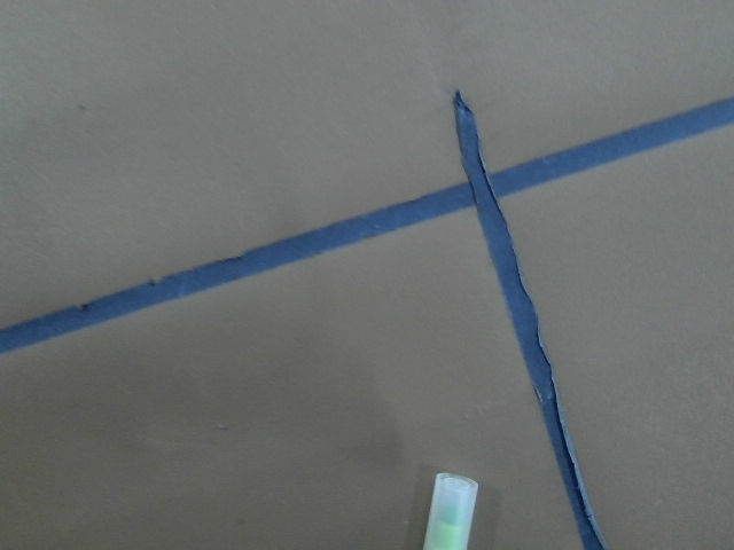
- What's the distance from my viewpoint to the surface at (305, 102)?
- I'd estimate 21.5 cm.
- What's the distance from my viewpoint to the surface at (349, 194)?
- I'd estimate 21.4 cm.
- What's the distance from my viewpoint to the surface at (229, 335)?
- I'd estimate 21.5 cm.
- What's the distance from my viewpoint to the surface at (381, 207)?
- I'd estimate 21.3 cm.
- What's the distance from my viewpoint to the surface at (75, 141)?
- I'd estimate 21.9 cm.
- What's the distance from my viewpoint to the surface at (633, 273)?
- I'd estimate 20.8 cm.
